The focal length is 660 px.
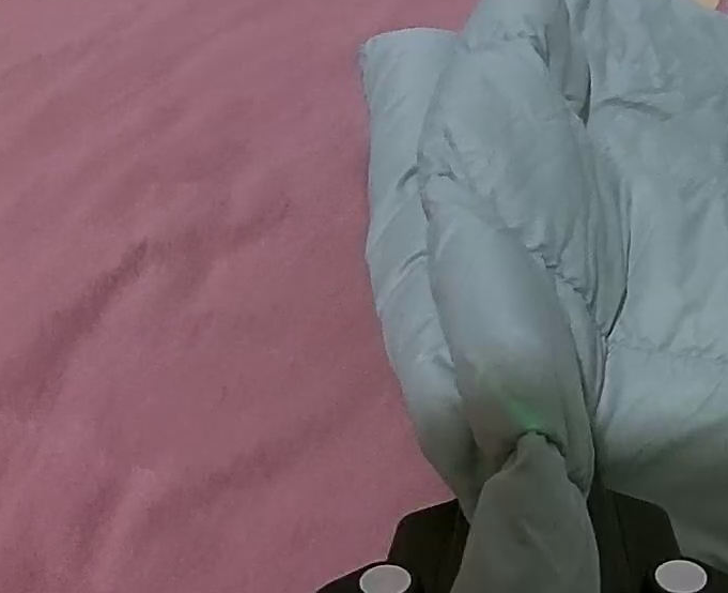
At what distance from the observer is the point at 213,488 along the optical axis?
149 millimetres

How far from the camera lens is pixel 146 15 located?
27.4 centimetres

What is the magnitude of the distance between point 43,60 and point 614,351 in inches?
10.18

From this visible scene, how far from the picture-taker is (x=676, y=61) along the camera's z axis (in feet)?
0.68

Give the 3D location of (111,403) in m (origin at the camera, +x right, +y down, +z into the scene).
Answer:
(-0.067, 0.027, 0.161)

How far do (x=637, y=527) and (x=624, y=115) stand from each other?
15.0 centimetres

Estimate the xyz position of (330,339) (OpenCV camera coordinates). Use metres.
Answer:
(-0.009, 0.011, 0.176)

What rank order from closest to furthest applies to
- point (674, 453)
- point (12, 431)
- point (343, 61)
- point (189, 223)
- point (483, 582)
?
point (483, 582), point (674, 453), point (12, 431), point (189, 223), point (343, 61)

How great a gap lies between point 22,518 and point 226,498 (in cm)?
5.4

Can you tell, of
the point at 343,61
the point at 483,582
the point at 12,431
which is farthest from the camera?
the point at 343,61

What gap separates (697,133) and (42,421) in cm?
21.3

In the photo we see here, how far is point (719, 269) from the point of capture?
0.16 m

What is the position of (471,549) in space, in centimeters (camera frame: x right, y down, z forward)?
(1.2, 3.1, 7.5)

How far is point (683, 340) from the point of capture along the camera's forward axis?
147 millimetres

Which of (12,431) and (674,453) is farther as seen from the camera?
(12,431)

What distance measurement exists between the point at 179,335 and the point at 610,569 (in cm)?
13.1

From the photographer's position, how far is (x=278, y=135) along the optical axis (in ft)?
0.73

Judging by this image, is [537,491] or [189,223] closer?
[537,491]

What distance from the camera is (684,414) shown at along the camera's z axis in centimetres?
13.5

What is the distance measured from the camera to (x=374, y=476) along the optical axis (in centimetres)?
15.2

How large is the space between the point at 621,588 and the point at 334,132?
186 millimetres

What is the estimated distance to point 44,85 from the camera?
24.2 cm
